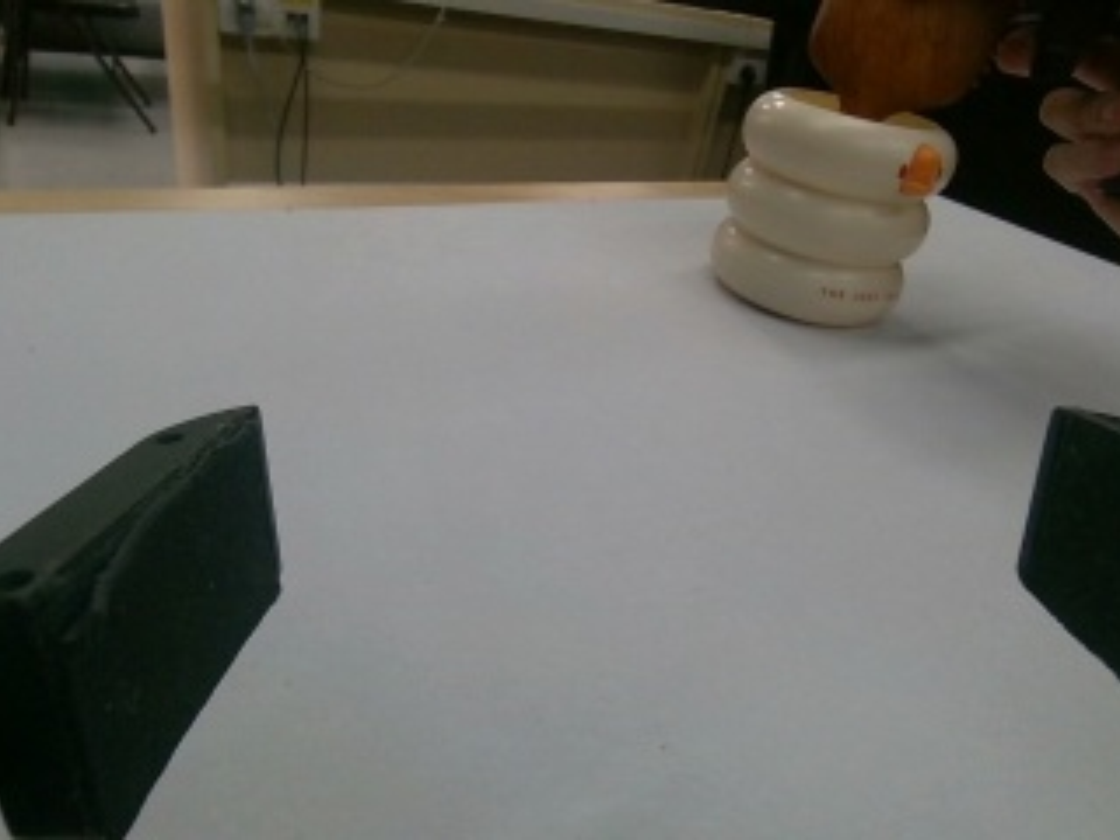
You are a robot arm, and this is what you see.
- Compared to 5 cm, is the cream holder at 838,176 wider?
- Yes.
